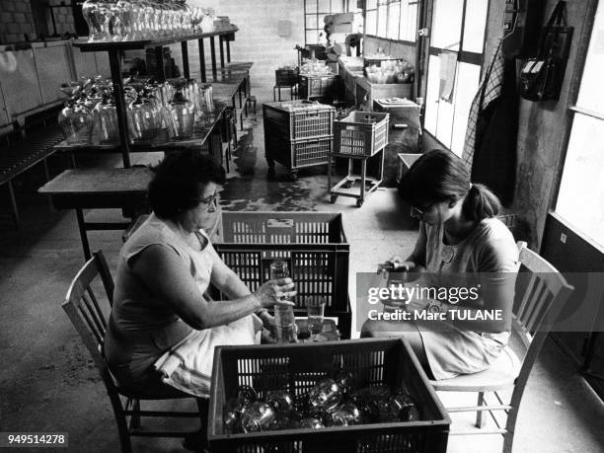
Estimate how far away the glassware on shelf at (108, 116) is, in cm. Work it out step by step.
Edge pixels: (105, 97), (110, 143)
Actual size ~ 37.1 cm
Apparent size = sqrt((110 - 105)**2 + (143 - 97)**2) = 46 px
Focal length ~ 470 px
Distance from the camera = focal length * actual size / apparent size = 470 * 37.1 / 46 = 379.1 cm
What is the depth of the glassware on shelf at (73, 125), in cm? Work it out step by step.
Edge pixels: (75, 102), (75, 142)
Actual size ~ 32.5 cm
Apparent size = 142 - 102 = 40 px
Distance from the camera = focal length * actual size / apparent size = 470 * 32.5 / 40 = 381.9 cm
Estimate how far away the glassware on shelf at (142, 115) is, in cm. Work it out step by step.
Edge pixels: (144, 96), (144, 141)
Actual size ~ 36.1 cm
Apparent size = 141 - 96 = 45 px
Distance from the camera = focal length * actual size / apparent size = 470 * 36.1 / 45 = 377.0 cm
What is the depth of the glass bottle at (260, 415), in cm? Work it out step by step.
Edge pixels: (241, 418), (275, 418)
Actual size ~ 9.6 cm
Apparent size = 275 - 241 = 34 px
Distance from the camera = focal length * actual size / apparent size = 470 * 9.6 / 34 = 132.7 cm
